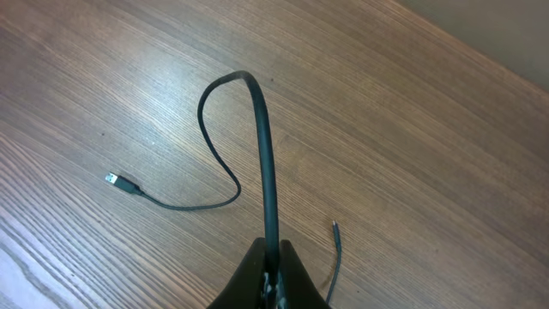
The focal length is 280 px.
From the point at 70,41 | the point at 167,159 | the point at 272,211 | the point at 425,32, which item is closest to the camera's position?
the point at 272,211

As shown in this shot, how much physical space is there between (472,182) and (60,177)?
0.570 meters

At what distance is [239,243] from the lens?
0.364 metres

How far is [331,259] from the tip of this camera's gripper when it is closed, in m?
0.300

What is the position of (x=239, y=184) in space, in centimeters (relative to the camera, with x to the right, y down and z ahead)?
(-4.8, 3.9, 37.7)

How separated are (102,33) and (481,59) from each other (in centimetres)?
58.1

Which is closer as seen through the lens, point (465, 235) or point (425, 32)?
point (465, 235)

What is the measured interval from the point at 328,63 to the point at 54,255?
45.4cm

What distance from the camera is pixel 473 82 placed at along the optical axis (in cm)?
42.3

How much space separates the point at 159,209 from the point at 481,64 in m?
0.524

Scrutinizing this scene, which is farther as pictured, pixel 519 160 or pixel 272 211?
pixel 519 160

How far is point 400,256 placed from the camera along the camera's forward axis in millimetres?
371

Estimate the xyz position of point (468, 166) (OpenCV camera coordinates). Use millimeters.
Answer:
(279, 16, 398)

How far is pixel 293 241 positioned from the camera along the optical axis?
0.368 metres

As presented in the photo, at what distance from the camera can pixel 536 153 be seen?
407 mm

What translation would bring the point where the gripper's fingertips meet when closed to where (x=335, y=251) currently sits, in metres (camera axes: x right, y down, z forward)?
(0.081, 0.093, 0.273)

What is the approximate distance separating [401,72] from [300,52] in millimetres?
157

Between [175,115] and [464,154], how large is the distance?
42.0cm

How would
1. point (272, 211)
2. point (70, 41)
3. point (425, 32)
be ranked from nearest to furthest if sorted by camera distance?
1. point (272, 211)
2. point (70, 41)
3. point (425, 32)

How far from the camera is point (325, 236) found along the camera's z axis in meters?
0.371

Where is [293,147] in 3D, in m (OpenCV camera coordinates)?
(0.026, -0.011, 0.391)

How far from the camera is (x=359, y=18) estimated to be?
43.4cm

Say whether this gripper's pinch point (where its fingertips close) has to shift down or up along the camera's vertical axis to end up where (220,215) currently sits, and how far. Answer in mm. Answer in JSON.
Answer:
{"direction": "down", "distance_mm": 46}

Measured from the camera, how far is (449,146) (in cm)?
40.2

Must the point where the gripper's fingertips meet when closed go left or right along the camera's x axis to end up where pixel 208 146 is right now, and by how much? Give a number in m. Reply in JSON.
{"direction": "left", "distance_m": 0.090}

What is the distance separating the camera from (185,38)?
41.4cm

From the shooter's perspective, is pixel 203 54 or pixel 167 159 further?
pixel 203 54
